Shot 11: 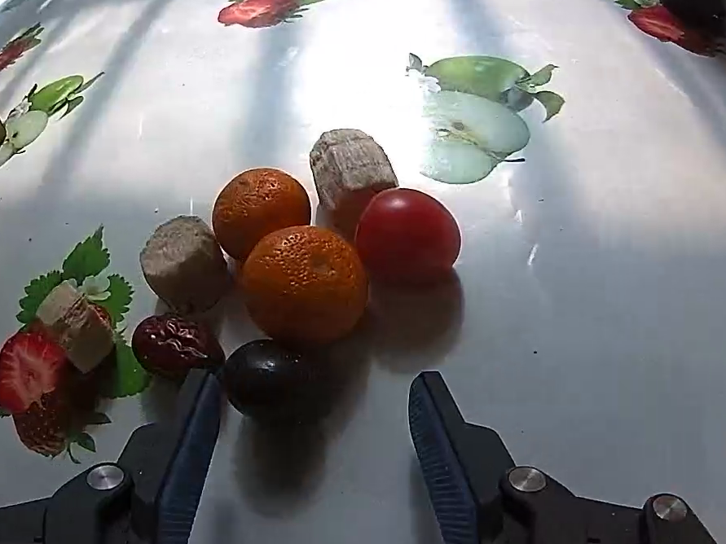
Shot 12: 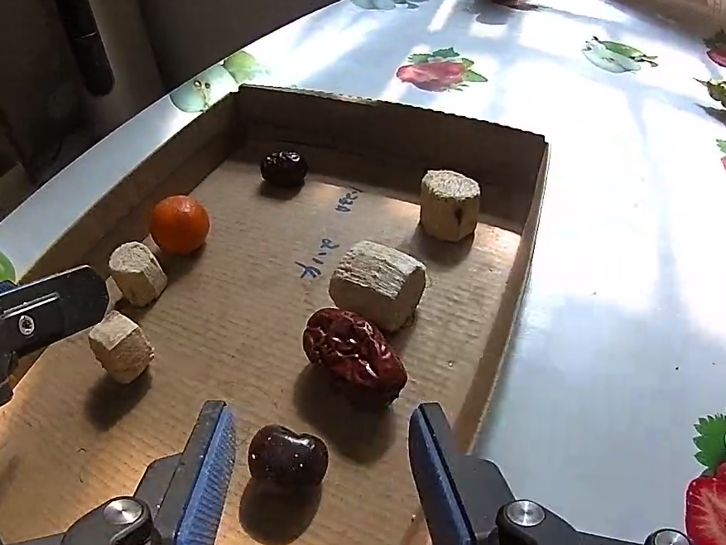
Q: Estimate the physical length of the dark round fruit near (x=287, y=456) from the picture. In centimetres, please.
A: 2.7
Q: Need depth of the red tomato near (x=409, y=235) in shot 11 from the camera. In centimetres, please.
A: 14.1
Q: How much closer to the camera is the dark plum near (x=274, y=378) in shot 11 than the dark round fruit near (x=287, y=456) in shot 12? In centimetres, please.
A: 3.6
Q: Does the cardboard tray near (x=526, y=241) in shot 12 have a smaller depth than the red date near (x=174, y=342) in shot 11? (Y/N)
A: N
